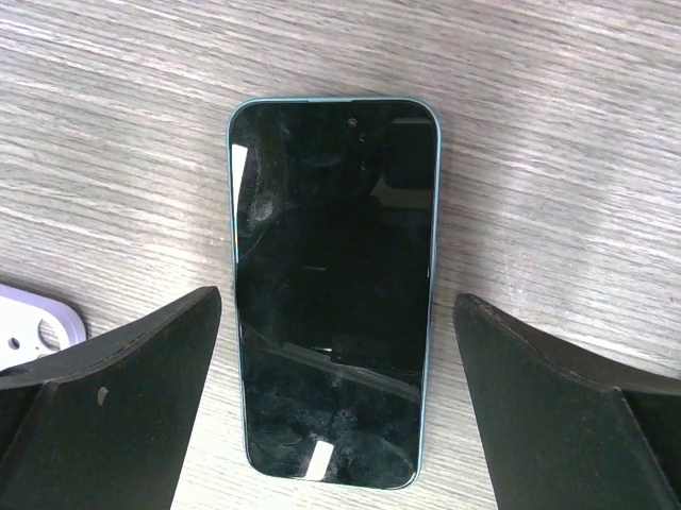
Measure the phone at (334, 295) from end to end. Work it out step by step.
Real span ≈ 14.4 cm
Edges: (334, 98), (334, 482)
Span in the image = 482 − 98 = 384 px
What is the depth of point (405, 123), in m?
0.131
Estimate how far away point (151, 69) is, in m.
0.147
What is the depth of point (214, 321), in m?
0.148
